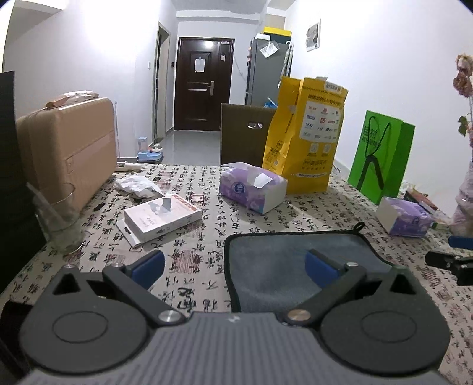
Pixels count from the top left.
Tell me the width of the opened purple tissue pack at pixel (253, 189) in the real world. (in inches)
About 3.6 in.

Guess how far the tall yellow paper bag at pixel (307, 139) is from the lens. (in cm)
48.3 cm.

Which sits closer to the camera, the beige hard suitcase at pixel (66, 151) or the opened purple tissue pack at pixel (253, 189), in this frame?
Closer: the beige hard suitcase

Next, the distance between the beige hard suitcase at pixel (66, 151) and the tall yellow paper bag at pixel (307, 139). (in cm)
My estimate is 51.1 cm.

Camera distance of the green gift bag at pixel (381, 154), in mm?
Approximately 547 mm.

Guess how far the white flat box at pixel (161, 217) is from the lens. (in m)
About 0.390 m from the camera.

